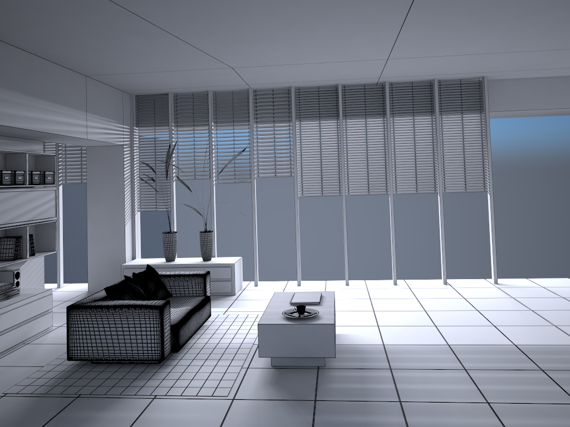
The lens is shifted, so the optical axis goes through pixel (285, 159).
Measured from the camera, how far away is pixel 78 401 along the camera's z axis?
3.66m

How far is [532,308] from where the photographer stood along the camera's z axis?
5.77 metres

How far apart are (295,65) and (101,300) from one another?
3536 millimetres

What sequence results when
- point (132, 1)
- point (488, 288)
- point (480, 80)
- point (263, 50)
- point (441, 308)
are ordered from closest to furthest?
point (132, 1) < point (263, 50) < point (441, 308) < point (488, 288) < point (480, 80)

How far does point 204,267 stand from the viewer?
697 cm

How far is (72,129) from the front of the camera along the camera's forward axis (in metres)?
6.05

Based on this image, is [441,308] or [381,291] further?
[381,291]

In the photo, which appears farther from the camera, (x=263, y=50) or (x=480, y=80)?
(x=480, y=80)

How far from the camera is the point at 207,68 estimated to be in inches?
246

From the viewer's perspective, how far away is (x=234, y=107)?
774cm

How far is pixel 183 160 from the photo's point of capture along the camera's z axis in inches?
307

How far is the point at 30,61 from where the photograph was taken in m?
5.26

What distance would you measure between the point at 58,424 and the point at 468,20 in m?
4.69

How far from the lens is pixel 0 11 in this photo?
401cm

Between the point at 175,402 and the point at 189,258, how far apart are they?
13.1 ft

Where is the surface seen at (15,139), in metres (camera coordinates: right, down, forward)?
(-3.24, -0.24, 5.91)

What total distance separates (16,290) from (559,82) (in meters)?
7.82

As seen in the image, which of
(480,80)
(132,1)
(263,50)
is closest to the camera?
(132,1)

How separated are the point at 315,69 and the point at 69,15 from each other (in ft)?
10.5

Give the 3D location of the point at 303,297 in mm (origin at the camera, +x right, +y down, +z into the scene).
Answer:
(188, 1399, 4943)

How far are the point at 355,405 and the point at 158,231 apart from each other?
55.0ft

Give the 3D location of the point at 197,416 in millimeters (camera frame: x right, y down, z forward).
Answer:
(-601, 1767, 3360)

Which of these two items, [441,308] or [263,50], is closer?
[263,50]
